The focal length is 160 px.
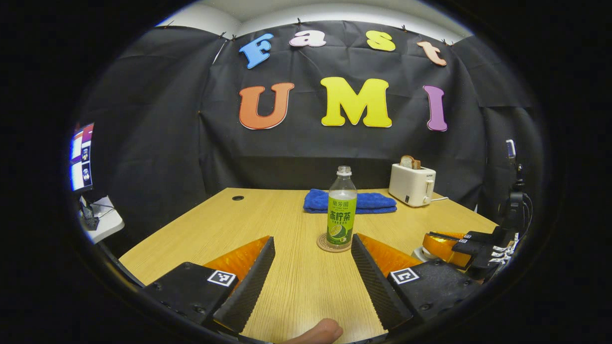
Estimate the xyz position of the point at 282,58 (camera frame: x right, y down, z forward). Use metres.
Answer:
(-0.127, -0.658, 0.612)

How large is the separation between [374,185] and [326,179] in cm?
24.2

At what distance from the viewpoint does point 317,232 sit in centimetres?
38.1

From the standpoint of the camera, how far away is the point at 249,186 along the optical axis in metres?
0.762

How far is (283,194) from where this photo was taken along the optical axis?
679 millimetres

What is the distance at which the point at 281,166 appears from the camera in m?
0.710

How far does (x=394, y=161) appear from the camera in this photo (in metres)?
0.674

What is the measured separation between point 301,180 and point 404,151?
1.733ft

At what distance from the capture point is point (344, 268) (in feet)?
0.803

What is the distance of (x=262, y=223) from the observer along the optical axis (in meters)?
0.424

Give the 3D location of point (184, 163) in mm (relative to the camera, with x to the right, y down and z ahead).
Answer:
(-612, -51, 631)

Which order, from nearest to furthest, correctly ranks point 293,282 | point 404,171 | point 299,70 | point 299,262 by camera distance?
1. point 293,282
2. point 299,262
3. point 404,171
4. point 299,70

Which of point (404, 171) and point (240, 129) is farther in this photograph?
point (240, 129)

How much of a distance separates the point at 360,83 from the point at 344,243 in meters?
0.741

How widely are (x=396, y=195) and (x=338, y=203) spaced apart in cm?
44.3

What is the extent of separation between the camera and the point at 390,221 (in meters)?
0.413

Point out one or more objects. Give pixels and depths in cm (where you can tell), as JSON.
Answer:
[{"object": "round coaster", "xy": [326, 247], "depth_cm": 31.3}, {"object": "wooden table", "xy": [216, 229], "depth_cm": 35.9}, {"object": "water bottle", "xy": [342, 206]}, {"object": "white teapot", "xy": [418, 252]}]

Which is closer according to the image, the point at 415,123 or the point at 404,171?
the point at 404,171
